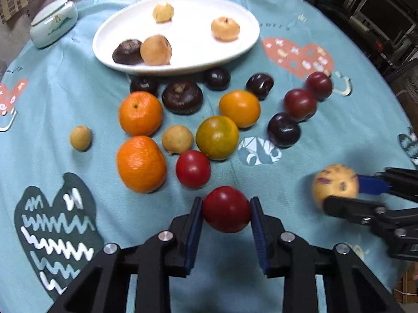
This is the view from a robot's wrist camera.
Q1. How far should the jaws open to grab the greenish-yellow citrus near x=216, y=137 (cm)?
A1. The physical width of the greenish-yellow citrus near x=216, y=137 comes out to 3.7 cm.

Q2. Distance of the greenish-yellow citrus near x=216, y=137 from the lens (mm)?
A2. The depth of the greenish-yellow citrus near x=216, y=137 is 152 mm.

